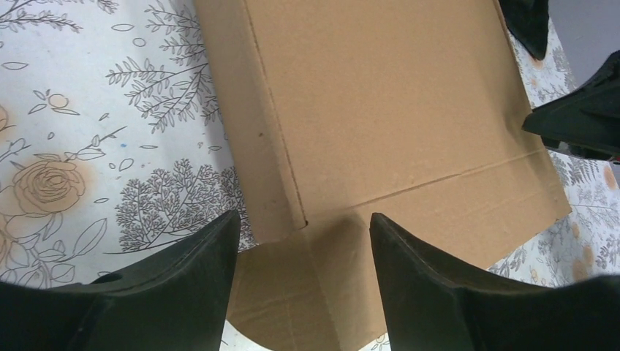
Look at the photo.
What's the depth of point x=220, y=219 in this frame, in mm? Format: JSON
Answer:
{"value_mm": 130}
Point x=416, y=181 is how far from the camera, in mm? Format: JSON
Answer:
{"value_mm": 181}
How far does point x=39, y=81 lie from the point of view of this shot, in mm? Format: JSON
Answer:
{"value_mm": 156}
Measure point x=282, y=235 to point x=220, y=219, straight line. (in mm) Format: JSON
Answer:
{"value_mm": 30}
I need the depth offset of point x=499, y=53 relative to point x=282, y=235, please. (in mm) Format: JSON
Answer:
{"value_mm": 125}
